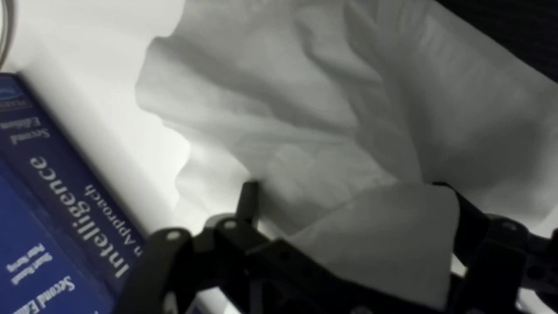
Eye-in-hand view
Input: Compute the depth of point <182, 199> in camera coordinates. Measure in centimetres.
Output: roughly 17 cm
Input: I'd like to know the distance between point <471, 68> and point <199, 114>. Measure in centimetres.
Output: roughly 12 cm
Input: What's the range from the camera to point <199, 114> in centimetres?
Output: roughly 15 cm
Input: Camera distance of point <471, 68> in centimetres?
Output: roughly 14 cm
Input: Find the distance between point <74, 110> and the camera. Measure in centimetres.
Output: roughly 17 cm
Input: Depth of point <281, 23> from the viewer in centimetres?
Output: roughly 14 cm
